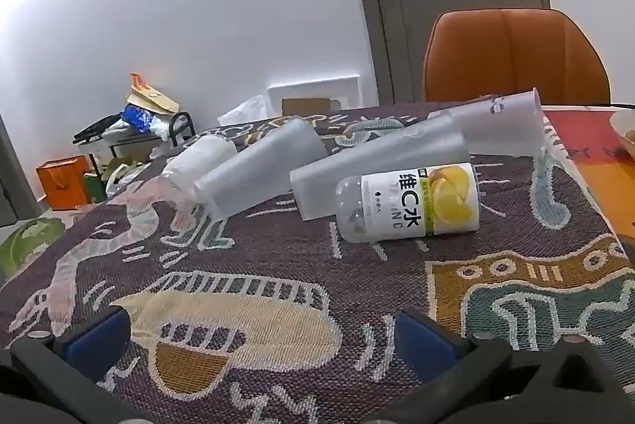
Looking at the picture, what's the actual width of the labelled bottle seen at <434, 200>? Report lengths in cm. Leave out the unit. 5.9
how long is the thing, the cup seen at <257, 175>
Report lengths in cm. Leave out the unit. 15.2
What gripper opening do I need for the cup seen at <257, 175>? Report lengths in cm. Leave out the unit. 6.7
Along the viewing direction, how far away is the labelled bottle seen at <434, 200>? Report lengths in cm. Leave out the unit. 32.7
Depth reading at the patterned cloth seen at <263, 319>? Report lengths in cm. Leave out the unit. 32.7
